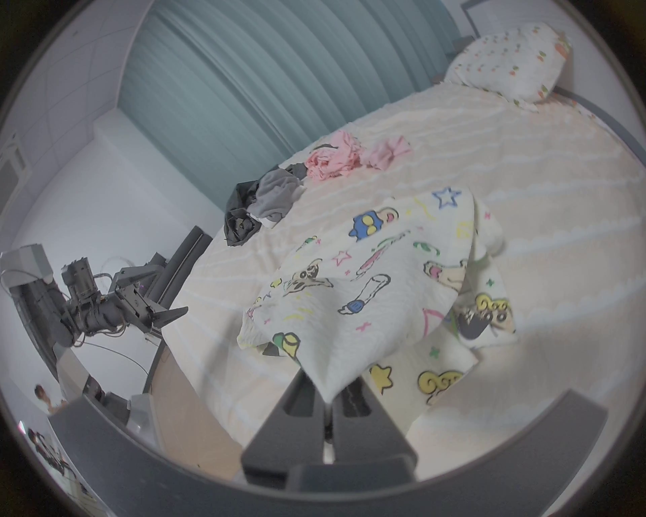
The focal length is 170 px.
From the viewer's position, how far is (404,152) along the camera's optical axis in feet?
1.12

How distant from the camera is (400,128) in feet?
1.44

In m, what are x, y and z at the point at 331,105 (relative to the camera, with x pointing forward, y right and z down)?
(1.096, 0.072, -1.206)

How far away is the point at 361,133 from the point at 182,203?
254.9 cm

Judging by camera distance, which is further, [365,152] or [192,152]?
[192,152]

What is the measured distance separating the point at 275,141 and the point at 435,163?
164.5 cm

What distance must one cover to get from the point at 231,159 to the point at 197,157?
55.5 cm

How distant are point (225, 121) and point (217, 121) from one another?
0.11 m

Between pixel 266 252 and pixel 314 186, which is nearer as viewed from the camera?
pixel 266 252

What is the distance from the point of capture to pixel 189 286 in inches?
30.57

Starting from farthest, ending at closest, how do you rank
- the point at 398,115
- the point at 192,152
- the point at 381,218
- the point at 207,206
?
the point at 207,206, the point at 192,152, the point at 398,115, the point at 381,218

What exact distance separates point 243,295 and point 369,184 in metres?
0.37

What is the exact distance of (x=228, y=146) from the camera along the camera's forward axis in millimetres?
1539

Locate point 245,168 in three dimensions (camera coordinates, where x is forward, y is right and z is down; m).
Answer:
(1.745, -0.874, -1.031)

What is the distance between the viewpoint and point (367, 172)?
0.38 meters

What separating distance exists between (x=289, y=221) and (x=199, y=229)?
2391mm

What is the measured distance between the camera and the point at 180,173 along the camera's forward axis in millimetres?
1908

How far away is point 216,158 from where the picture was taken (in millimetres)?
1683

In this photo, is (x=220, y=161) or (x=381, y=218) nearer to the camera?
(x=381, y=218)

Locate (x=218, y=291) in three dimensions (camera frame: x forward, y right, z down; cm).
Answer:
(47.2, -31.3, 9.7)

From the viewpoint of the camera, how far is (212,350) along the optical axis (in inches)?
12.31

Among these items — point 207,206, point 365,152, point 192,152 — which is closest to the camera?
point 365,152

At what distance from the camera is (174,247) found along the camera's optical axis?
76.73 inches
